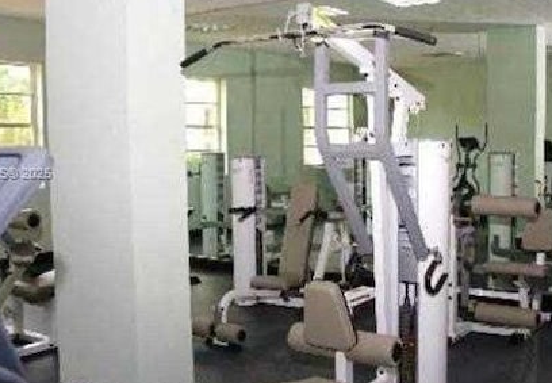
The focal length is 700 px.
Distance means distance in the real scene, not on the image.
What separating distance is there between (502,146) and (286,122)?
2097 mm

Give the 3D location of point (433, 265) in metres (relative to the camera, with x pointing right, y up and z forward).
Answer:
(0.62, -0.29, 2.74)

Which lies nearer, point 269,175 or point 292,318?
point 292,318

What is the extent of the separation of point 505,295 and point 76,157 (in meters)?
3.07

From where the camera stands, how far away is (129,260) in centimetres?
267

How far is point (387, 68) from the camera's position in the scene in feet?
7.01

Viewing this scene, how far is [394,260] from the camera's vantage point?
2.70 m

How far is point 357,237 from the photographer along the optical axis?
2584mm

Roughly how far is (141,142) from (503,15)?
377cm

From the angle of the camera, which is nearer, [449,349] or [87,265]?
[87,265]

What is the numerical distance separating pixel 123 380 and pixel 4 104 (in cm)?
465

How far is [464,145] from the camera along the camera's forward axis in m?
5.29

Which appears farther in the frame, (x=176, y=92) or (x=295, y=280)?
(x=295, y=280)

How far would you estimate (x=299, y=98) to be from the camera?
6356 mm

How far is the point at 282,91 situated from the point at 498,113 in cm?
212

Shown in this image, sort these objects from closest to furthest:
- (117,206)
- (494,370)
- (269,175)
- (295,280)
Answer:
(117,206) → (494,370) → (295,280) → (269,175)

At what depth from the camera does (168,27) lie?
2746mm

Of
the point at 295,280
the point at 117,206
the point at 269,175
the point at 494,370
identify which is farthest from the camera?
the point at 269,175

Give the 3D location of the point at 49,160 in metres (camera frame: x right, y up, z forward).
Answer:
(-0.35, 0.05, 1.09)

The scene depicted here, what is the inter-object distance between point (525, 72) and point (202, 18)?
3.10 m

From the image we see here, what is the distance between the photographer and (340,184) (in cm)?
237

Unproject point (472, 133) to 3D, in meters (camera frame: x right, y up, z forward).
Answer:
(1.52, 0.45, 5.34)

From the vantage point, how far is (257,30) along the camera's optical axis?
680cm
